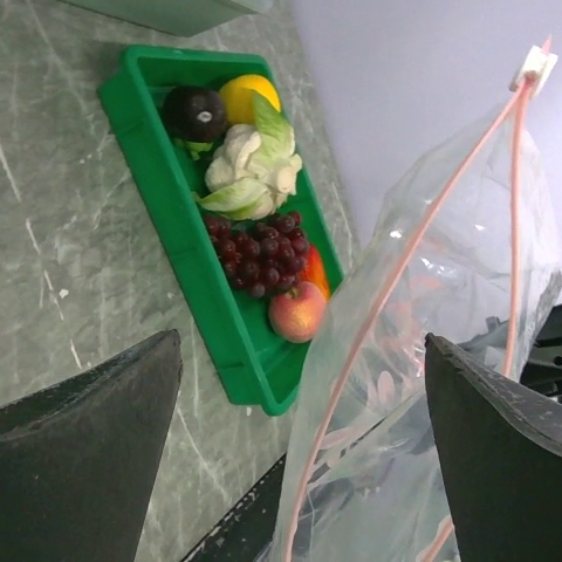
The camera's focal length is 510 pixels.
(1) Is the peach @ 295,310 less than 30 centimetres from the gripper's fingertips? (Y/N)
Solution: N.
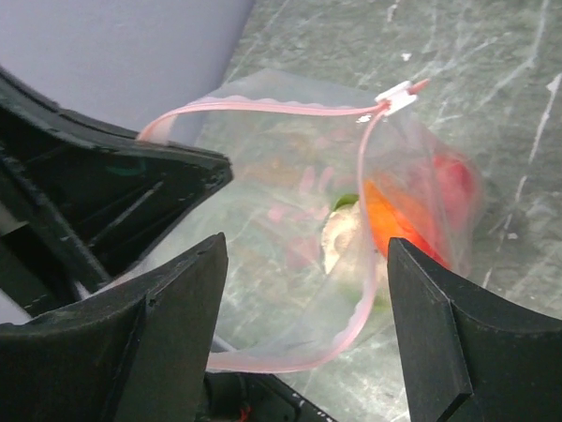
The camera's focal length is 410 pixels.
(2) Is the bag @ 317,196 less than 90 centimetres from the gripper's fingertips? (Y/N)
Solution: Y.
